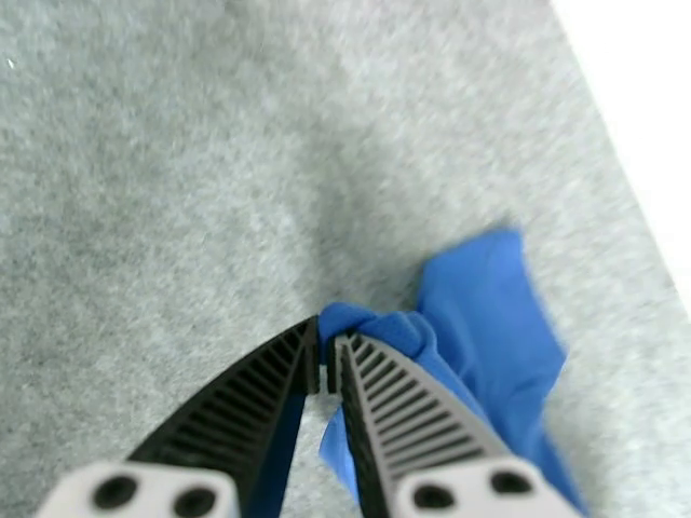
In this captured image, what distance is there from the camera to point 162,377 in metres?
0.256

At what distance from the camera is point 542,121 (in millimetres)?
366

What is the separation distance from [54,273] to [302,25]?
20.1 cm

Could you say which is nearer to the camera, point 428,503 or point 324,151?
point 428,503

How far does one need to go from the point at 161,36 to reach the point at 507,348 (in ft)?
0.917

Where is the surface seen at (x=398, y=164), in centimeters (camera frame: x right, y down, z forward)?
(4.0, -5.9, 32.0)

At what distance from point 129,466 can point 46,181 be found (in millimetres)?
215

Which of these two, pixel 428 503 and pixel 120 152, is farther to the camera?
pixel 120 152

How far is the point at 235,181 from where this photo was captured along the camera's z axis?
0.920 feet

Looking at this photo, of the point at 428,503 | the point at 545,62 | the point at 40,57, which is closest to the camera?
the point at 428,503

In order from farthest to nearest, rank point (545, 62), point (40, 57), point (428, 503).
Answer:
point (545, 62), point (40, 57), point (428, 503)

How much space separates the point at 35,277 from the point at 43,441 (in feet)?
0.256

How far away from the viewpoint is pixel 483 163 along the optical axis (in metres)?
0.343

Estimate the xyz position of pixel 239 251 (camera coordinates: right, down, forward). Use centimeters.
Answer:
(-5.5, -0.1, 27.6)

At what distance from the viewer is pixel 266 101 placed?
292mm

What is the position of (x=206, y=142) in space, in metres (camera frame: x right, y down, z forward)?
(-0.073, -0.063, 0.276)

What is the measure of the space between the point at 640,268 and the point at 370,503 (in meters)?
0.382

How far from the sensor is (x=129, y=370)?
250 mm

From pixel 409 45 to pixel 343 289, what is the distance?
0.560 feet

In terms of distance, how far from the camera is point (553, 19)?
378mm

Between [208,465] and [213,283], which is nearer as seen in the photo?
[208,465]

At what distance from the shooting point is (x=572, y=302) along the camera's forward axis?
0.358m

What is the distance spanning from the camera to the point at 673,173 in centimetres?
39.5
